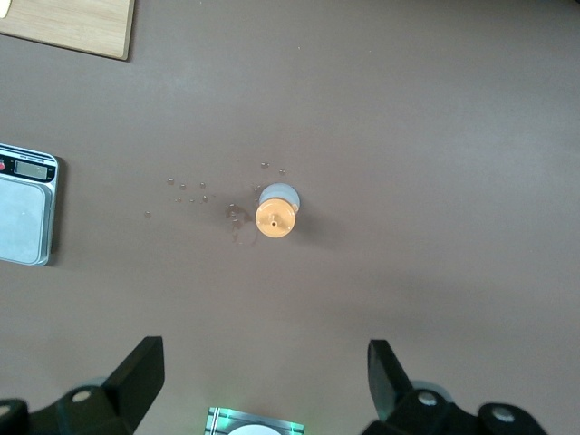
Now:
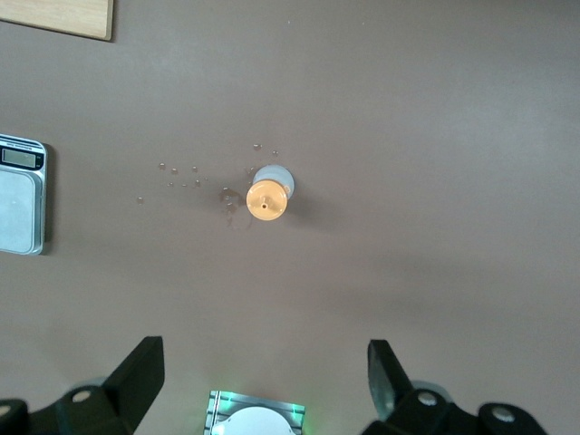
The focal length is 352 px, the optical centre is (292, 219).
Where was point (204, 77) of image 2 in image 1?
[215, 97]
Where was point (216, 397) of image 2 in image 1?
[214, 414]
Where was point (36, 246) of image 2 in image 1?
[42, 257]
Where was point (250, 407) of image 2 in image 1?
[249, 425]
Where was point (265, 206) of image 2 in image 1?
[274, 223]
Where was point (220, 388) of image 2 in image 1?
[219, 404]
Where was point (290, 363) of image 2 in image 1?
[290, 381]
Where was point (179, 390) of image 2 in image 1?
[178, 405]
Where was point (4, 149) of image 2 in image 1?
[16, 161]
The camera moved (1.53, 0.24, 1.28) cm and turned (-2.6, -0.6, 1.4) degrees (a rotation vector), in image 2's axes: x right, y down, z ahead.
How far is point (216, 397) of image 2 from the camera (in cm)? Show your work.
Same point in image 1: (214, 414)
Lens distortion: small
Corrected for the turn = (214, 414) rotated by (2.6, 0.6, -1.4) degrees = (224, 395)
Parallax in x = 224 - 216 = 8 px, too small to triangulate
Depth ≈ 71.1 cm
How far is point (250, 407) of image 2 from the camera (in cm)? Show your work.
Same point in image 1: (249, 425)
Lens distortion: small
Corrected for the turn = (249, 425) rotated by (2.6, 0.6, -1.4) degrees = (258, 405)
Parallax in x = 258 - 250 = 8 px, too small to triangulate
Depth ≈ 70.3 cm
